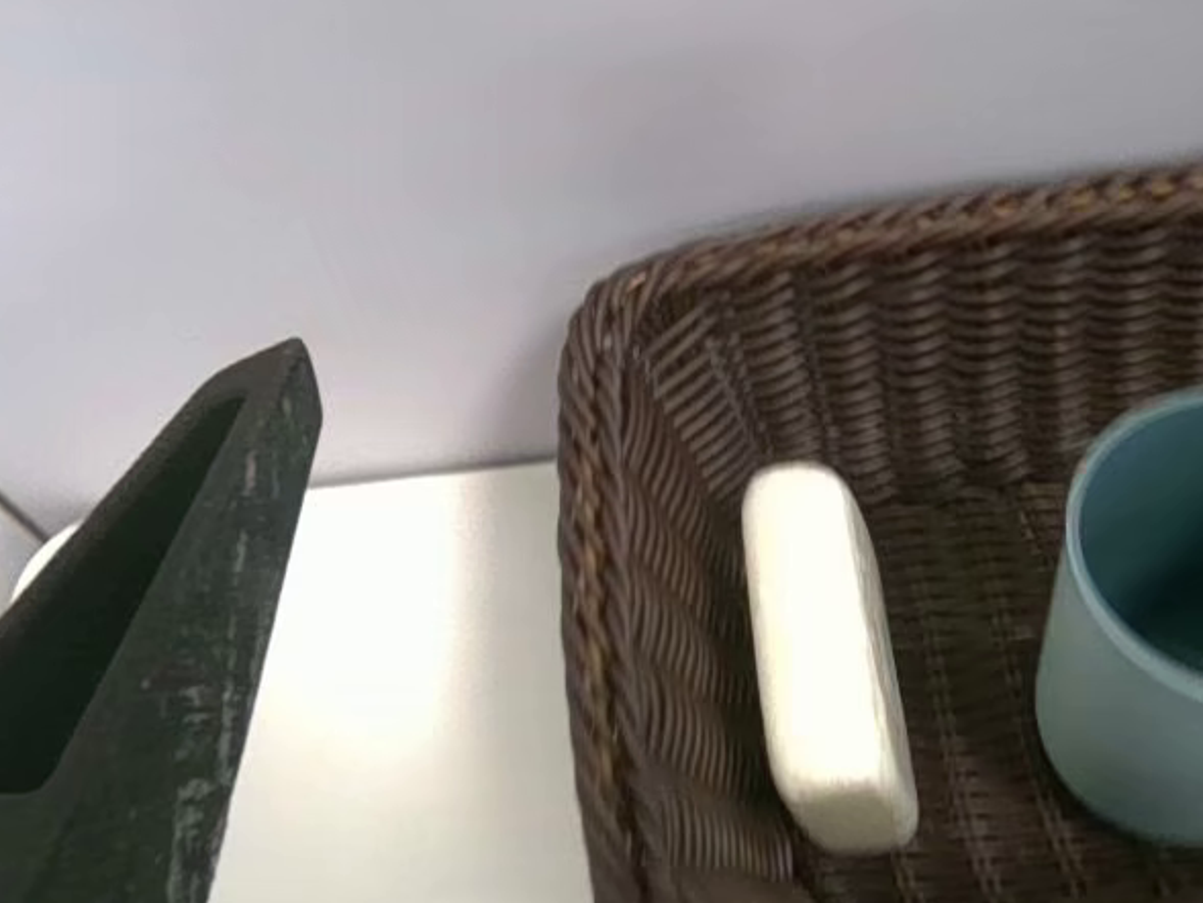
Measured horizontally, which is nearer the left border of the photo: the white block at column 826, row 662 or the blue-grey cup? the white block
Which way should I push the blue-grey cup to get it farther from the white block at column 826, row 662: right or left, from the camera's view? right
